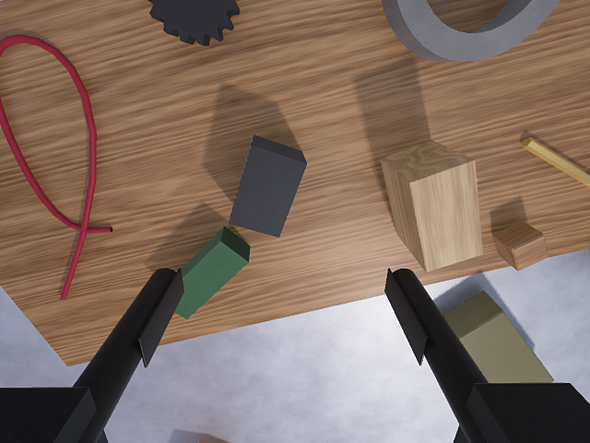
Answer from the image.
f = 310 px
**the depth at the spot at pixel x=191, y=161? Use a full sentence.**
In camera coordinates, the spot at pixel x=191, y=161 has a depth of 0.228 metres.

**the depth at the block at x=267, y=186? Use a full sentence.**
In camera coordinates, the block at x=267, y=186 has a depth of 0.205 metres.

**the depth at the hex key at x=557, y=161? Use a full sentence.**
In camera coordinates, the hex key at x=557, y=161 has a depth of 0.241 metres.

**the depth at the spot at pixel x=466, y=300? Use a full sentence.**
In camera coordinates, the spot at pixel x=466, y=300 has a depth of 0.309 metres.

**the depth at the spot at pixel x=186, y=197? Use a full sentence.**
In camera coordinates, the spot at pixel x=186, y=197 has a depth of 0.239 metres.

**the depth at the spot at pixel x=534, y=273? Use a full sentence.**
In camera coordinates, the spot at pixel x=534, y=273 has a depth of 0.301 metres.

